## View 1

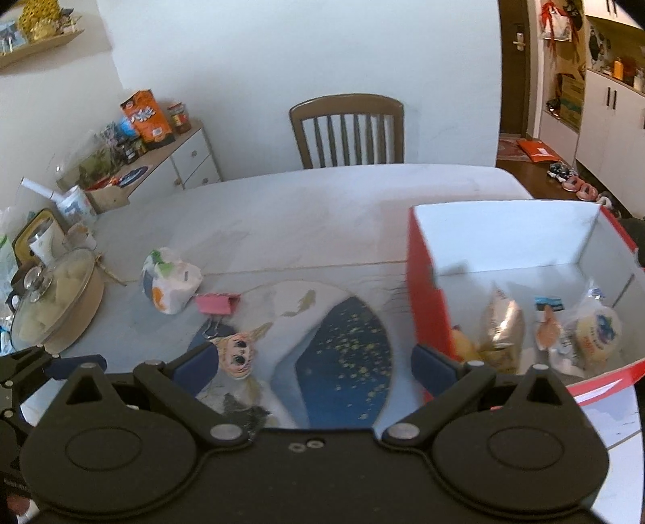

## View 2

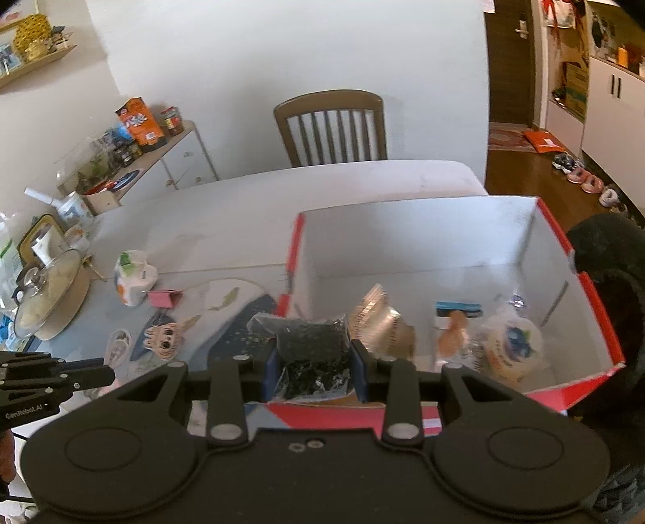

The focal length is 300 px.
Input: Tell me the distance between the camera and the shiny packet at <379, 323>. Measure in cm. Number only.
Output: 26.7
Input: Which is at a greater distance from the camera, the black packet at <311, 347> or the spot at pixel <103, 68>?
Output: spot at pixel <103, 68>
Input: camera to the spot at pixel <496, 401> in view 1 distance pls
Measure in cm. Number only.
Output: 7.5
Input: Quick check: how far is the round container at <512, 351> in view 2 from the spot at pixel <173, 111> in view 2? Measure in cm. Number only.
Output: 146.3
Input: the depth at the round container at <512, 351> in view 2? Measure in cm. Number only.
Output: 22.6
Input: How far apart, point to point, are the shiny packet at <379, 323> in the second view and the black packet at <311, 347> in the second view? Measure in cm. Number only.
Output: 15.0
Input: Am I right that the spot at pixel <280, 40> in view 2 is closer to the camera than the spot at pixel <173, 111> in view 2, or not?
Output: yes
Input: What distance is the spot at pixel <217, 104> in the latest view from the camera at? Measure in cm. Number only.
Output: 112.8
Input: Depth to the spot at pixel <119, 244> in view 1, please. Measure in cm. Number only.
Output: 59.5
